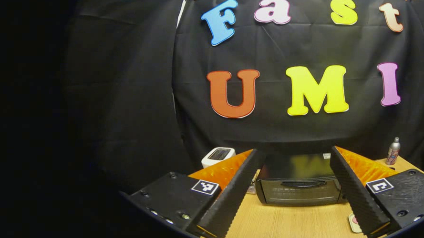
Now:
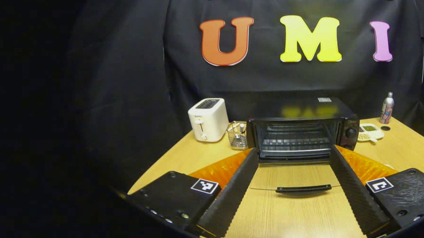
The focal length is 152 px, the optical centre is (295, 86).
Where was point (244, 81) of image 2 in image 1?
[253, 132]
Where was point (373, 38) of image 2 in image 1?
[380, 82]
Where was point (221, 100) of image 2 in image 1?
[232, 150]
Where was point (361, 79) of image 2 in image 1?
[369, 125]
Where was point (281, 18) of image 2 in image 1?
[287, 70]
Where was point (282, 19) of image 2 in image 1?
[288, 71]
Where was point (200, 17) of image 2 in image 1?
[206, 65]
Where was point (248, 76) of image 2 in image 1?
[257, 128]
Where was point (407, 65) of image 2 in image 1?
[415, 103]
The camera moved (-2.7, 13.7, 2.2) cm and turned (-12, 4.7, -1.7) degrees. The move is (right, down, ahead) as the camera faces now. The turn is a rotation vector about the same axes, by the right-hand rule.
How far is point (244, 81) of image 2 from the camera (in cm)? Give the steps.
In image 1: (253, 132)
Lens distortion: too large to triangulate
Depth by eye: about 71.9 cm
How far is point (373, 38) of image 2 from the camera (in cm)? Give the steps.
In image 1: (380, 82)
Lens distortion: too large to triangulate
Depth by eye: about 75.6 cm
